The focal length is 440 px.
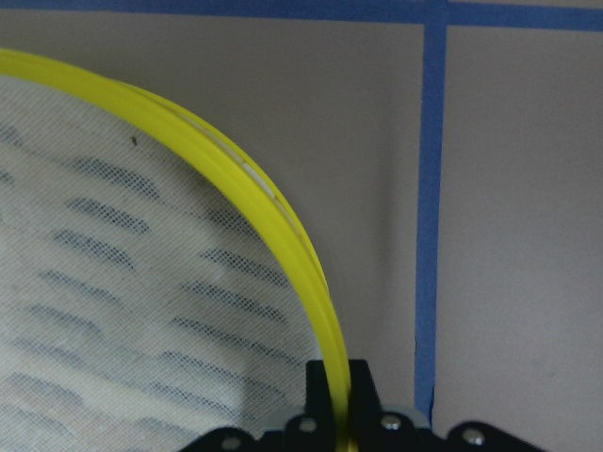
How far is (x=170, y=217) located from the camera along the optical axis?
0.506ft

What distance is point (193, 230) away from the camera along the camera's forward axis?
0.507 ft

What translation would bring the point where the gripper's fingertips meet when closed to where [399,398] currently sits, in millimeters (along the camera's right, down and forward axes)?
(32, 22, 44)

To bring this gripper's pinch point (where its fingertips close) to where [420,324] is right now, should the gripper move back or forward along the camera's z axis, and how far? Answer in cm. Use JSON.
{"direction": "forward", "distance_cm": 4.1}

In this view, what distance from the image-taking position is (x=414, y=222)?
195 mm

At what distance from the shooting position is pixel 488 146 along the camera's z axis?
7.60 inches

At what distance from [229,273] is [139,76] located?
0.093 m

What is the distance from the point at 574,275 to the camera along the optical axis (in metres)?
0.202

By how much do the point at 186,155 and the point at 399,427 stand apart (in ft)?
0.292

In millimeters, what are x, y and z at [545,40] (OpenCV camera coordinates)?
(104, -80, 189)

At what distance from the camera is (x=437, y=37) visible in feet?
0.611

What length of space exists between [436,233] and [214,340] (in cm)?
10.6

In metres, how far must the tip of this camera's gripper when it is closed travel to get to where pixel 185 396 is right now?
0.059

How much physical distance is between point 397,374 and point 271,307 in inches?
3.21

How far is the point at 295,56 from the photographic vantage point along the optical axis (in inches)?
7.24

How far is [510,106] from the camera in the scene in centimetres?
19.1

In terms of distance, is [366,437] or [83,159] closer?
[366,437]

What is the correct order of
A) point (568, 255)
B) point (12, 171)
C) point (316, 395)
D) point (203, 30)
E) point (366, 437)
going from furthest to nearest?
point (568, 255)
point (203, 30)
point (12, 171)
point (316, 395)
point (366, 437)

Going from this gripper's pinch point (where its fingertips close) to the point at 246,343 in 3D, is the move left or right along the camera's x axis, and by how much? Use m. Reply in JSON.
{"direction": "left", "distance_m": 0.033}

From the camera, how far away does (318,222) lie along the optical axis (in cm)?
19.2

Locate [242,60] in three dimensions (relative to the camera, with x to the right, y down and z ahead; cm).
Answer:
(-2.7, -6.8, 18.3)

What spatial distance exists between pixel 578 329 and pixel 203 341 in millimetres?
173

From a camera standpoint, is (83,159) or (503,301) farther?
(503,301)

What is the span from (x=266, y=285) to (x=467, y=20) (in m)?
0.141

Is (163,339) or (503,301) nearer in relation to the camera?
(163,339)

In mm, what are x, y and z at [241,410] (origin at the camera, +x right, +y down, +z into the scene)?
(-25, 71, 166)

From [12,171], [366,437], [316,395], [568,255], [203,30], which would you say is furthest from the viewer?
[568,255]
